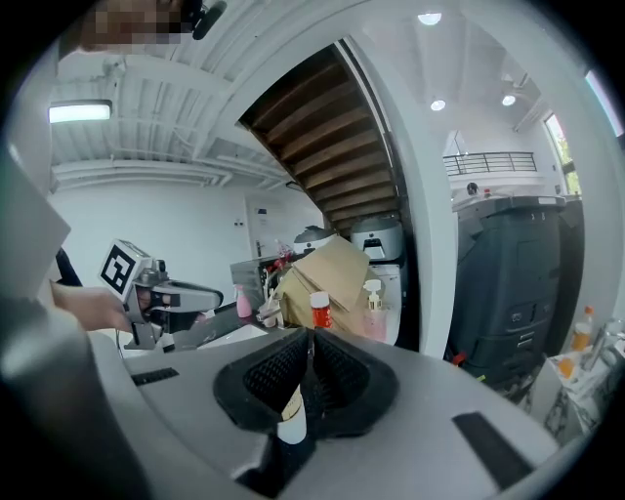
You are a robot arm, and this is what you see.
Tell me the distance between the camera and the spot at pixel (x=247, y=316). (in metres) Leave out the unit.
0.82

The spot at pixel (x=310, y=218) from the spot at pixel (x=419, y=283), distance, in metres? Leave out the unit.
3.37

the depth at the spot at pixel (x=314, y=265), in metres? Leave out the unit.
0.57

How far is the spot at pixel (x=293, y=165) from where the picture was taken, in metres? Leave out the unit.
1.87

